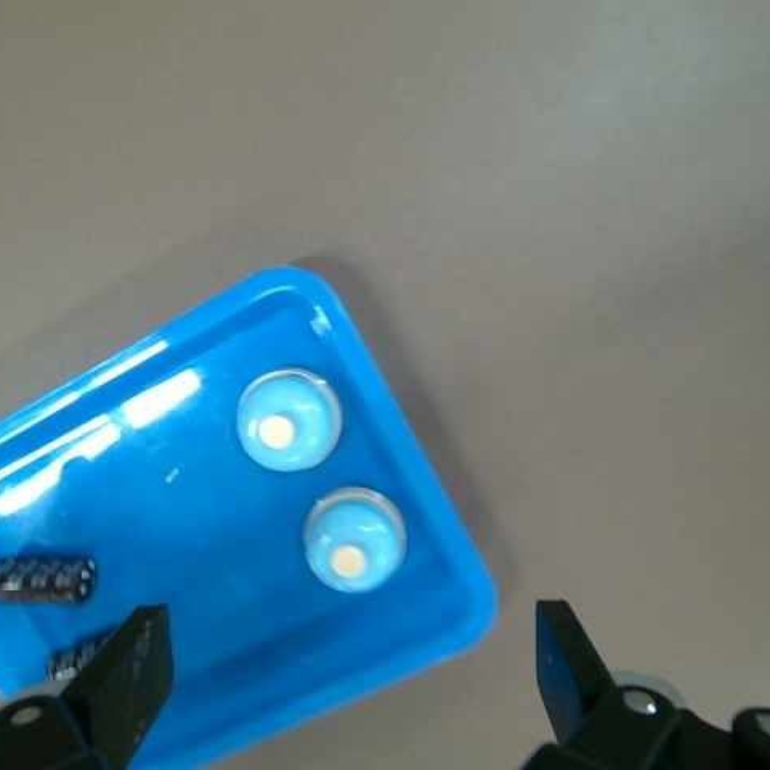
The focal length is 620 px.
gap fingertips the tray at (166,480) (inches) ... 11.2
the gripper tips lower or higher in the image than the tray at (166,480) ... lower
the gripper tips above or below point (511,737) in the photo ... above
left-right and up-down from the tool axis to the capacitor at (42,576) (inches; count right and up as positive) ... (-8.6, -3.6)
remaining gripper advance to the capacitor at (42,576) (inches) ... 9.2
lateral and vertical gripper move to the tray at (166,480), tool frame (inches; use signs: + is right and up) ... (-5.4, -1.2)
